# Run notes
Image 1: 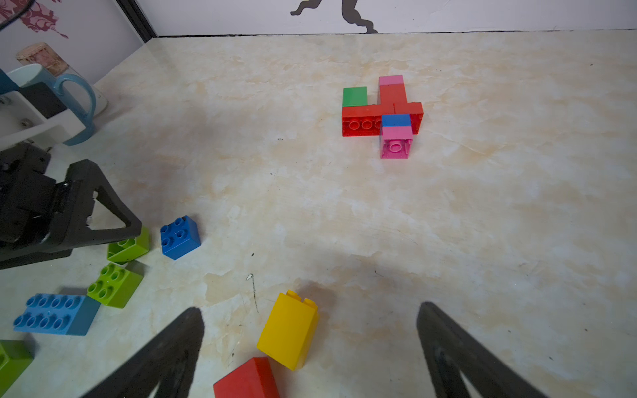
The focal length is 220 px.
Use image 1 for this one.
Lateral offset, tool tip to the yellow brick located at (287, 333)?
1.8 cm to the left

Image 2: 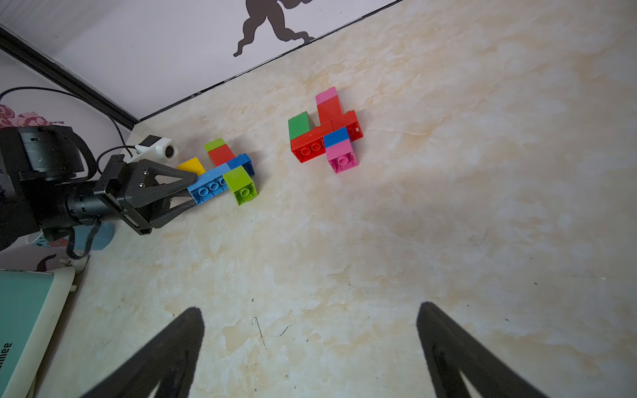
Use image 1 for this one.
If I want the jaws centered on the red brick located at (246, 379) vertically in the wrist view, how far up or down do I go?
9.1 cm down

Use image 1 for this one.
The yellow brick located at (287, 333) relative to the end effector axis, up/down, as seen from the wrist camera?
7.3 cm down

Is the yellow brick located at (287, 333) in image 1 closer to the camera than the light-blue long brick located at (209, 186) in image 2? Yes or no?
yes

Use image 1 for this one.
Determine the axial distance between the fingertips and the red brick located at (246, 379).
approx. 2.2 cm

